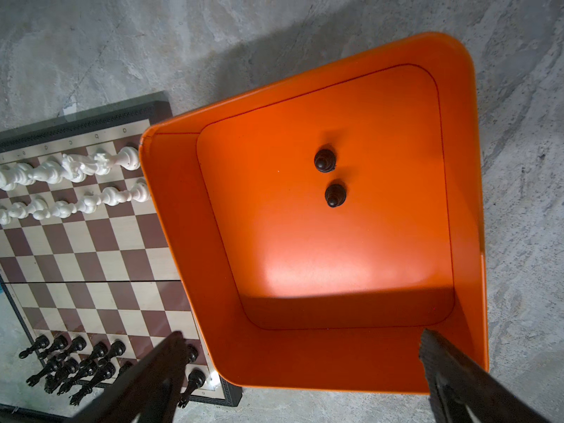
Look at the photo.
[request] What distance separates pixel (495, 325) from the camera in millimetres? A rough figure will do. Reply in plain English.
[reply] The camera sees pixel (495, 325) at a depth of 170mm.
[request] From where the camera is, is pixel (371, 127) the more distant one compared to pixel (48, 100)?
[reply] No.
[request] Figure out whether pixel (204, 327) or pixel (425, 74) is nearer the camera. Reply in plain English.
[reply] Of pixel (425, 74) and pixel (204, 327), the camera is closer to pixel (425, 74).
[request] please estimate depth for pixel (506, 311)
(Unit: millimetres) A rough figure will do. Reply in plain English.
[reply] Measured from the camera, pixel (506, 311) is 165mm away.
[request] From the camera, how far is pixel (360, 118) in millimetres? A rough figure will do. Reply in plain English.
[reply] In this image, the depth of pixel (360, 118) is roughly 158mm.
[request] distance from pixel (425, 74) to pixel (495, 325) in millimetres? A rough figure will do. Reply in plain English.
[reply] The vector from pixel (425, 74) to pixel (495, 325) has a length of 181mm.
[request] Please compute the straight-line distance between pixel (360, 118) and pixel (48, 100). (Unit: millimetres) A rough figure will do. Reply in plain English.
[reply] The 3D distance between pixel (360, 118) and pixel (48, 100) comes to 287mm.
